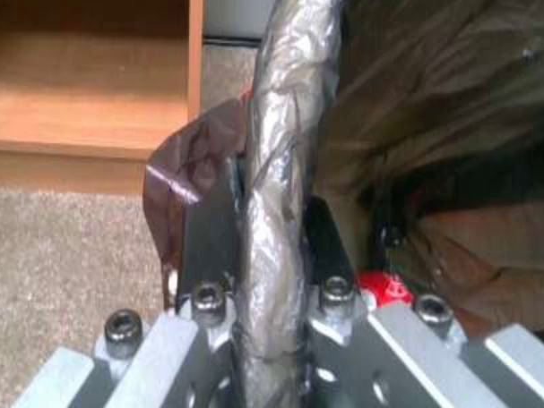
Operator: What distance is the point at (95, 112) from the camera at?
Robot: 0.510 metres
Operator: I want to know how far the point at (20, 218) is from the camera.
Robot: 0.478 metres
Operator: Between the point at (109, 148) and the point at (55, 245), how far is it?
Robot: 0.101 metres
Operator: What's the camera's distance to the point at (109, 148)?
Robot: 0.483 metres
Operator: Of the point at (119, 302) and the point at (21, 73), which lies nearer to the camera?
Robot: the point at (119, 302)
Operator: please estimate depth for the point at (56, 154)
Robot: 0.488 metres
Operator: What depth would a depth sensor at the camera report for the point at (55, 245)?
Robot: 0.467 metres
